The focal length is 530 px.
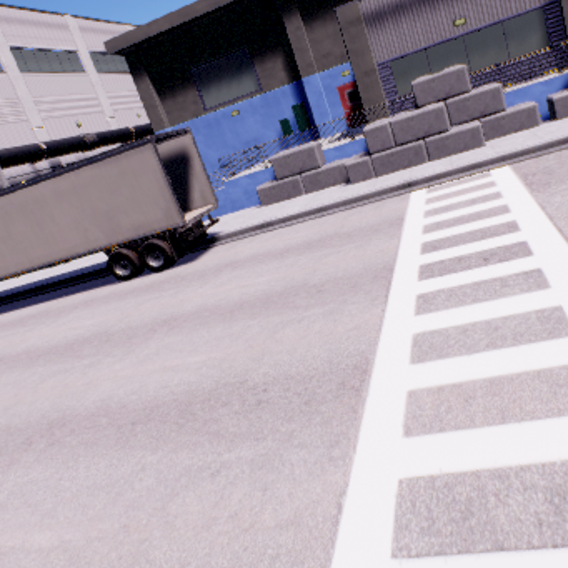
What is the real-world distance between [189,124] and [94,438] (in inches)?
1125

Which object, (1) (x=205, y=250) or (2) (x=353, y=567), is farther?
(1) (x=205, y=250)

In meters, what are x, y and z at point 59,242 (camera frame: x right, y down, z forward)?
(-7.34, -1.39, 17.90)

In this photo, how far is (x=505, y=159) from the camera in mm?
15448

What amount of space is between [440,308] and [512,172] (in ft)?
27.5

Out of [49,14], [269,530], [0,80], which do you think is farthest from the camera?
[49,14]

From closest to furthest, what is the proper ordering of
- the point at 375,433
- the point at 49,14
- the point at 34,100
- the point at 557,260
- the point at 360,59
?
1. the point at 375,433
2. the point at 557,260
3. the point at 360,59
4. the point at 34,100
5. the point at 49,14

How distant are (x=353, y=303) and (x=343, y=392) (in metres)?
2.80

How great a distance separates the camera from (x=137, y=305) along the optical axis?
14162 millimetres

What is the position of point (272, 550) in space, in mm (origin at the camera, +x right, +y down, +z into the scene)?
(-82, 2150, 4392)

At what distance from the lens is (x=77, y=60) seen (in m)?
39.1

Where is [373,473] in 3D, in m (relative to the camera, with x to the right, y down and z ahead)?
(0.82, 1.70, 4.81)

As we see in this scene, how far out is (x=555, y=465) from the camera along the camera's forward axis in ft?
13.6

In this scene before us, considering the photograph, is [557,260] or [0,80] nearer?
[557,260]

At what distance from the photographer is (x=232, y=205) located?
23589 mm

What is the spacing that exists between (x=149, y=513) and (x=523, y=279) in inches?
226

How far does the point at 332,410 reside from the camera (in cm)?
604

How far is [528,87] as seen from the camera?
18.8m

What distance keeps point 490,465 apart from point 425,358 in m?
2.09

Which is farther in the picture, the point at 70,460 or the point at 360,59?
the point at 360,59

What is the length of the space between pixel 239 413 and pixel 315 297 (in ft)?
12.0

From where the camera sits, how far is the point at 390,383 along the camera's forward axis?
6.14 m

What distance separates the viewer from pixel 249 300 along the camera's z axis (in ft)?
36.7
